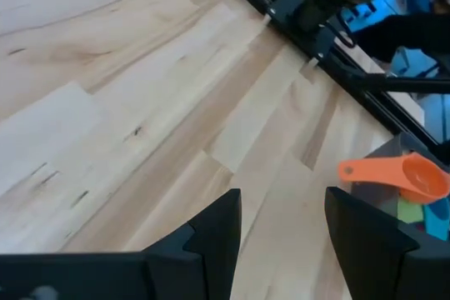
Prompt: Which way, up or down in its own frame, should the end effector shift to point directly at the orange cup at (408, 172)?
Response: Shift down.

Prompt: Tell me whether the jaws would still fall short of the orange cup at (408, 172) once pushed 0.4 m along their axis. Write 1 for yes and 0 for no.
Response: 0

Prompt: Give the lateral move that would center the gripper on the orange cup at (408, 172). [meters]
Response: It comes to 0.168 m right.

